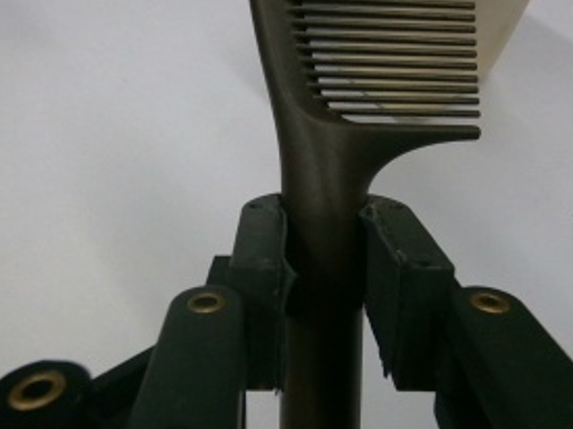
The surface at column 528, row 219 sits 23.7 centimetres from the camera.
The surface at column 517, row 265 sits 22.7 centimetres from the camera.
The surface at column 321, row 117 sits 8.1 centimetres from the camera.
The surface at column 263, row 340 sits 6.9 centimetres from the camera.
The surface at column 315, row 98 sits 8.2 centimetres from the camera.
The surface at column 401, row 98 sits 8.4 centimetres from the camera.
